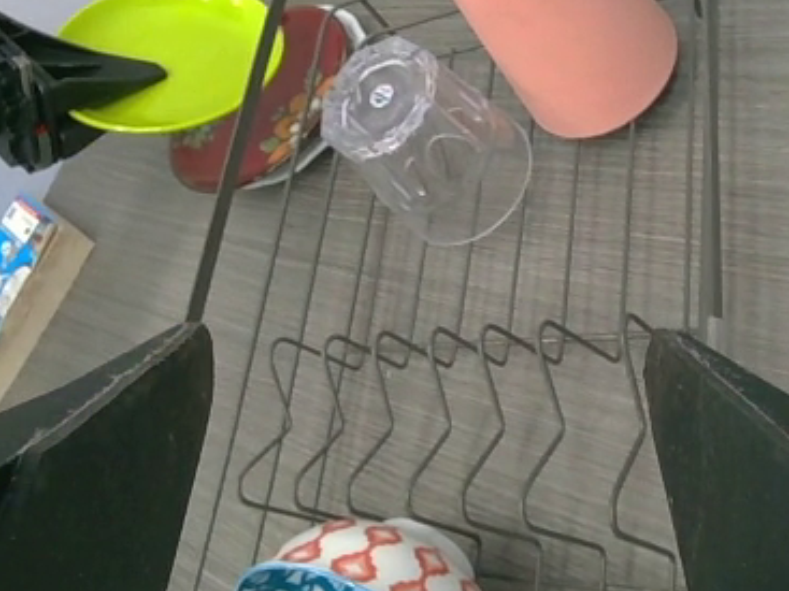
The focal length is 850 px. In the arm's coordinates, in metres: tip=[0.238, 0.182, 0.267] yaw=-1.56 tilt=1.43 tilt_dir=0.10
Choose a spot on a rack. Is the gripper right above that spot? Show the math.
Rack: pixel (452, 390)
Going straight down, the gripper lands at: (776, 563)
Offset right in the image ≈ -0.148 m
Offset up in the image ≈ 0.101 m
Image right, in the arm's axes = (cos(yaw), sin(yaw)) = (cos(-1.56), sin(-1.56)) = (0.011, -1.000)
Image up, in the arm's axes = (-sin(yaw), cos(yaw)) = (1.000, 0.011)
Move = offset right × image right + offset up × image up = -0.148 × (0.011, -1.000) + 0.101 × (1.000, 0.011) = (0.099, 0.149) m
Goal = tip + move = (0.238, 0.182) + (0.099, 0.149) = (0.337, 0.331) m
Distance to move = √(0.099² + 0.149²) = 0.179 m
Lined up (within 0.02 m)? 0.179 ≥ 0.02, so no
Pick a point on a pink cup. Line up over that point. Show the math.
Pink cup: pixel (568, 22)
Going straight down, the gripper lands at: (776, 563)
Offset right in the image ≈ -0.023 m
Offset up in the image ≈ 0.214 m
Image right, in the arm's axes = (cos(yaw), sin(yaw)) = (cos(-1.56), sin(-1.56)) = (0.011, -1.000)
Image up, in the arm's axes = (-sin(yaw), cos(yaw)) = (1.000, 0.011)
Move = offset right × image right + offset up × image up = -0.023 × (0.011, -1.000) + 0.214 × (1.000, 0.011) = (0.214, 0.025) m
Goal = tip + move = (0.238, 0.182) + (0.214, 0.025) = (0.452, 0.207) m
Distance to move = √(0.214² + 0.025²) = 0.215 m
Lined up already (within 0.02 m)? 0.215 ≥ 0.02, so no
